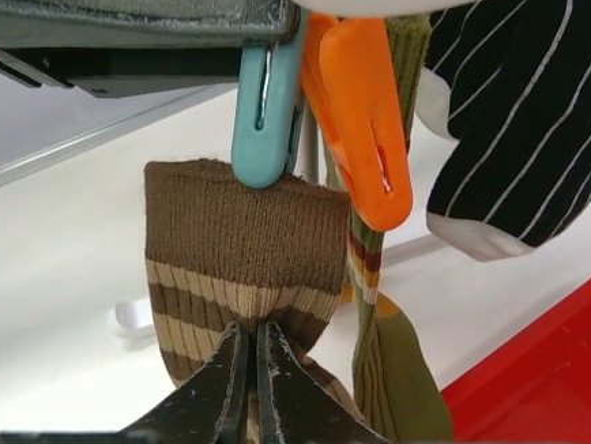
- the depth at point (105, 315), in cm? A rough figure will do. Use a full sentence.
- The distance between the lens and point (105, 315) is 49 cm.
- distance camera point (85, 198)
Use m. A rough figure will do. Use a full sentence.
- The depth of point (85, 198) is 0.59 m.
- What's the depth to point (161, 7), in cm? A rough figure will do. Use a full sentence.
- The camera is separated from point (161, 7) by 12 cm.
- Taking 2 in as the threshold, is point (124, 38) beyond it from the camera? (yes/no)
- Yes.
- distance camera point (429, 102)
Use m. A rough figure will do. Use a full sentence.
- The distance between the lens and point (429, 102) is 0.18 m.
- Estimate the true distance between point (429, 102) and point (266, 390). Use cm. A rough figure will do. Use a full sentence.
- The vector from point (429, 102) to point (266, 390) has a length of 13 cm.
